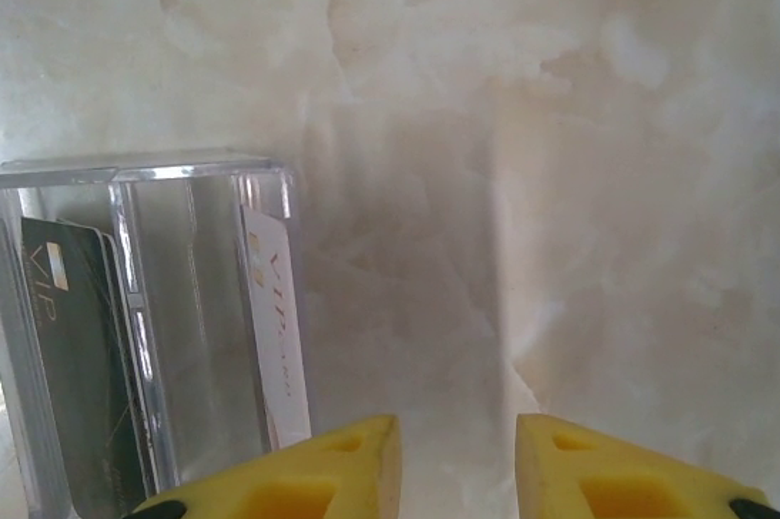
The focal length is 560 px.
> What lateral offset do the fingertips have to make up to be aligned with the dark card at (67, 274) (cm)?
That's 9 cm to the left.
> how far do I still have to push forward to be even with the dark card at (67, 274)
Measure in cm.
Around 4 cm to go.
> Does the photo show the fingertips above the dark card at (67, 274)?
No.
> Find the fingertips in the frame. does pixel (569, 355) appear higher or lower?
In the frame, pixel (569, 355) appears higher than the fingertips.
